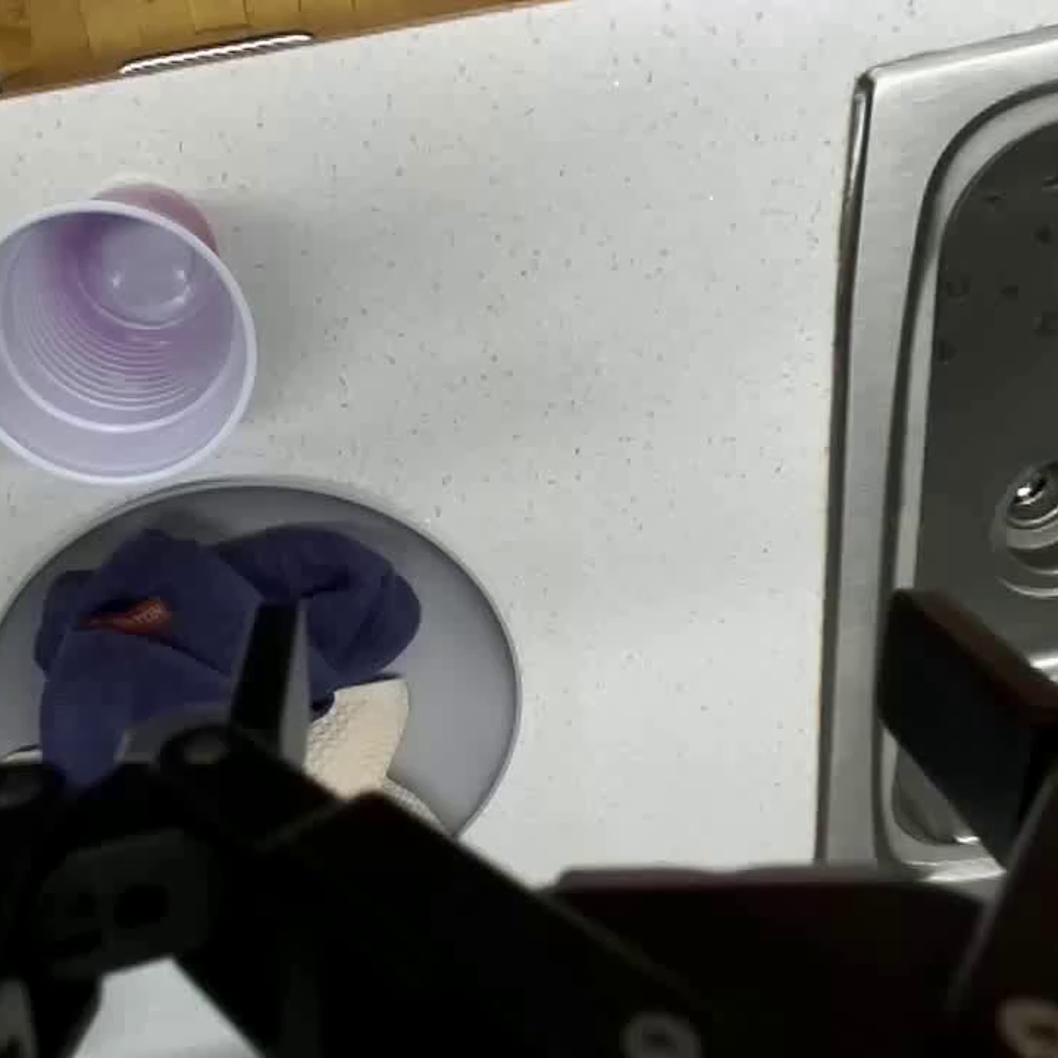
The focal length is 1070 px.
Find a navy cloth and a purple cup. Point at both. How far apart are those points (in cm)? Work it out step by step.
Navy cloth: at (144, 626), depth ≈ 44.3 cm
Purple cup: at (106, 350), depth ≈ 42.3 cm
Offset in the image plane ≈ 11.2 cm
Depth offset = 44.3 − 42.3 = 2.0 cm
Straight-line distance = √(offset in the image plane² + depth offset²) = √(11.2² + 2.0²) = 11.4 cm
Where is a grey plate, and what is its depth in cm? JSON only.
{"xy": [459, 670], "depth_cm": 53.7}
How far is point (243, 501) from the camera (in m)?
0.481
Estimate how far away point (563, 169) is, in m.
0.437
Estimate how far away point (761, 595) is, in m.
0.544
